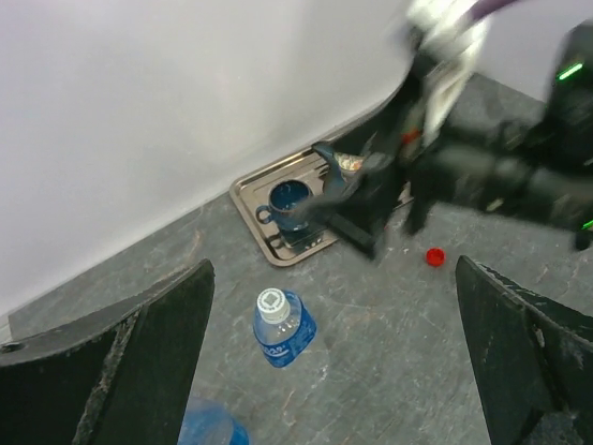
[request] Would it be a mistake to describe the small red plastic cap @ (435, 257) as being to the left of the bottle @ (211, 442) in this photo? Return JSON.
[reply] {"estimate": "yes"}
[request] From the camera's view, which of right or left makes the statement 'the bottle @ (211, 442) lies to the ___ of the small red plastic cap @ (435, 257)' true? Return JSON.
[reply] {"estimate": "left"}
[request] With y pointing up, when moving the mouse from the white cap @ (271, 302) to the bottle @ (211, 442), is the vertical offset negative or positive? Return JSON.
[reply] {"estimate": "negative"}
